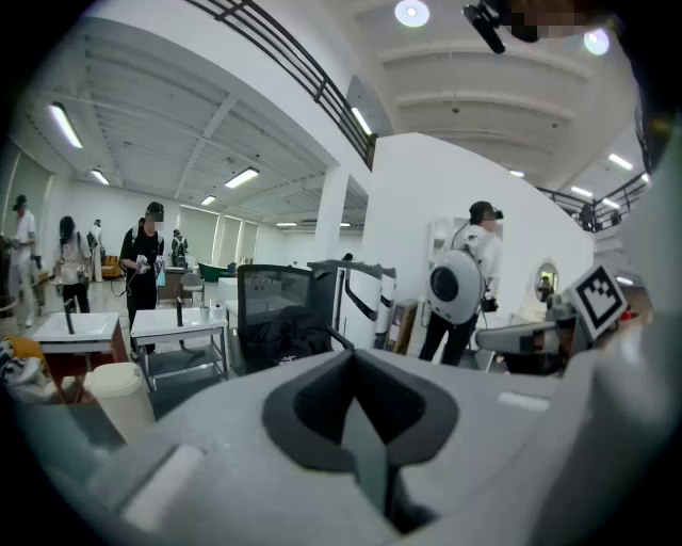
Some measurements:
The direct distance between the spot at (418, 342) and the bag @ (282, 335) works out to 1.74 meters.
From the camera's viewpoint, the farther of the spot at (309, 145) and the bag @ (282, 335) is the spot at (309, 145).
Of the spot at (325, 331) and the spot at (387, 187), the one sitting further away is the spot at (387, 187).
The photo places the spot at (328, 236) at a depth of 2.05 meters.
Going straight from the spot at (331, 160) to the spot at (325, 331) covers 2.15 meters.
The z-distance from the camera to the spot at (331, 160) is 1.94 meters.
